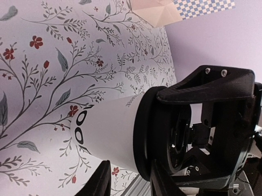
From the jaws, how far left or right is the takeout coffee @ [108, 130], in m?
Left: 0.02 metres.
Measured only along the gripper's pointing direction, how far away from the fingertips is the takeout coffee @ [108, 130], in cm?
3 centimetres.
